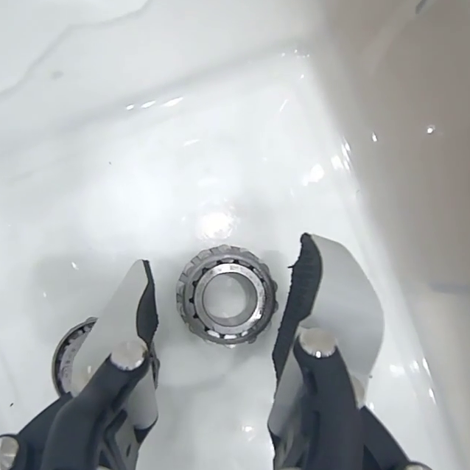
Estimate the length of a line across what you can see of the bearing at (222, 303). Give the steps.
Real size ≈ 3.6 cm
Endpoints: (204, 340), (248, 251)
Size in pixels = sqrt((248 - 204)^2 + (340 - 251)^2) = 99 px
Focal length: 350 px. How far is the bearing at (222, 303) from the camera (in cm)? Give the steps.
Distance = focal length * real size / size in pixels = 350 * 3.6 / 99 = 12.7 cm
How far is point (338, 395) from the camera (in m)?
0.073
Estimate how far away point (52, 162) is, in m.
0.137
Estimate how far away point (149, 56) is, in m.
0.133
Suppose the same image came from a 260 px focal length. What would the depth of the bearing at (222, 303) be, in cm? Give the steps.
Distance = focal length * real size / size in pixels = 260 * 3.6 / 99 = 9.5 cm
